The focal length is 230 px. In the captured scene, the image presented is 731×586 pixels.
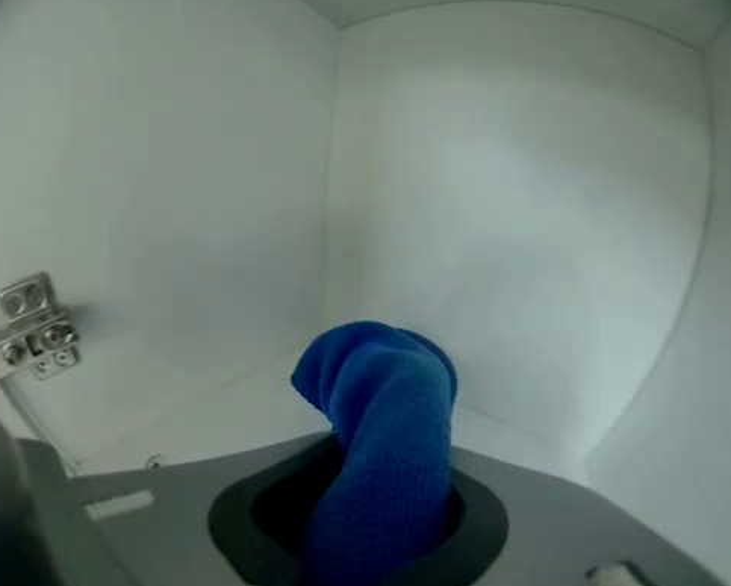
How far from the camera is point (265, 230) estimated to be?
162 millimetres

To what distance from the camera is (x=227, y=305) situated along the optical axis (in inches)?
5.85

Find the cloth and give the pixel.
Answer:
(389,420)

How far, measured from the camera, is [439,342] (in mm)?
168

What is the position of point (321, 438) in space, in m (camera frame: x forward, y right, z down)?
(0.083, -0.019, 0.060)

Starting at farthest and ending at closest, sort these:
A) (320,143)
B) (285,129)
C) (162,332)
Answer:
(320,143) > (285,129) > (162,332)

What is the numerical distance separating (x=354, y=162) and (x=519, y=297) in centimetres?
15.5

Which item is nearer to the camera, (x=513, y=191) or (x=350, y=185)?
(x=513, y=191)

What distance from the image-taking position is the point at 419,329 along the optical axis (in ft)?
0.574

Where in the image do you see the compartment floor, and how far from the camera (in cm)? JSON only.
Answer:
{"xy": [208, 411], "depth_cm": 12.8}

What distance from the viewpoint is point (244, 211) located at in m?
0.143

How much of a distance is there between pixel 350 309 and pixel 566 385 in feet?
0.597

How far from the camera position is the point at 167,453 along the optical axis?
91mm

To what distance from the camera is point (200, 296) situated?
130mm

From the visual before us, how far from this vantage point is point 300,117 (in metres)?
0.154

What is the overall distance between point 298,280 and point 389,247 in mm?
85

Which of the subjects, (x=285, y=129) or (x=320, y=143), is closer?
(x=285, y=129)

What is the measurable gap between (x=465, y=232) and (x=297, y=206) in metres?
0.128

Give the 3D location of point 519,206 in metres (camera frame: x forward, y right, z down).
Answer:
(0.122, 0.092, -0.054)
